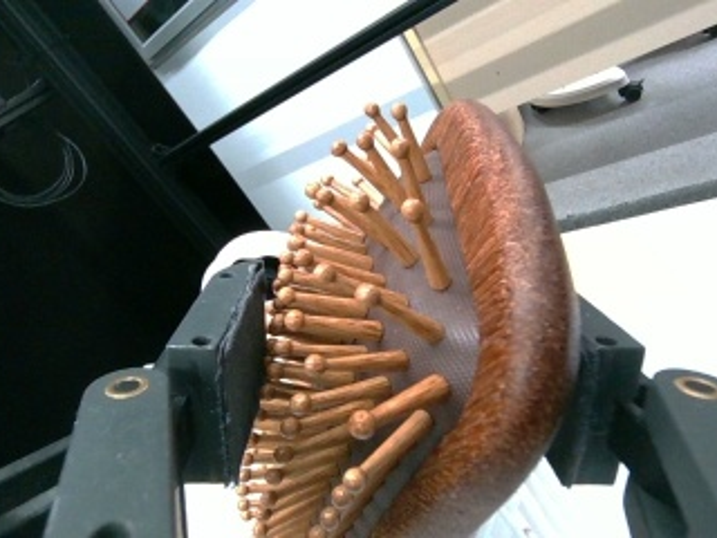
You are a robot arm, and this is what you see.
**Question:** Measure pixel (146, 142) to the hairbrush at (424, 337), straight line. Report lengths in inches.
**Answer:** About 56.5 in

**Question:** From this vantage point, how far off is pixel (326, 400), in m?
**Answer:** About 0.085 m

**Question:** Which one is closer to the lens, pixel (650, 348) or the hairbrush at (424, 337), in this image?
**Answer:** The hairbrush at (424, 337)

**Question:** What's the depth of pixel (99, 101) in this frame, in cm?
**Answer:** About 124.1 cm

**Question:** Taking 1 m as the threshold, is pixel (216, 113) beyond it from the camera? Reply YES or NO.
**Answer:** YES

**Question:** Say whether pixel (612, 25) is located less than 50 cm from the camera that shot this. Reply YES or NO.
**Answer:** NO

